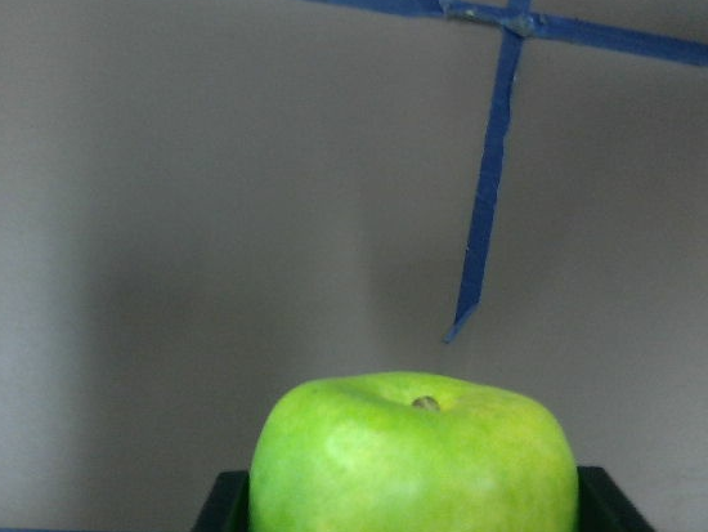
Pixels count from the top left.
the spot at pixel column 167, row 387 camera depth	0.248 metres
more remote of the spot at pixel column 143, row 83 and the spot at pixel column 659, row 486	the spot at pixel column 659, row 486
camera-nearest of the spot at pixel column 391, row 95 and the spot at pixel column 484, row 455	the spot at pixel column 484, row 455
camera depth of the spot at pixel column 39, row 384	0.242 metres
